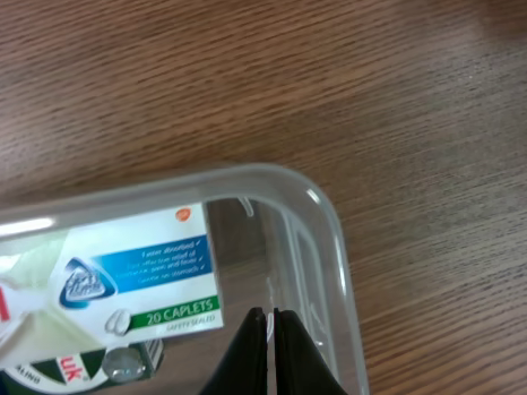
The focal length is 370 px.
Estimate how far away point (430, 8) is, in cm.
17.6
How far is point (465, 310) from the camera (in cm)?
21.1
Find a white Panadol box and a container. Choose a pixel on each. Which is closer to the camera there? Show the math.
White Panadol box: pixel (103, 285), depth ≈ 12.2 cm
Container: pixel (274, 225), depth ≈ 17.9 cm
Compare the depths: 12.2 < 17.9
Closer: white Panadol box
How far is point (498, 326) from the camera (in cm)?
21.6
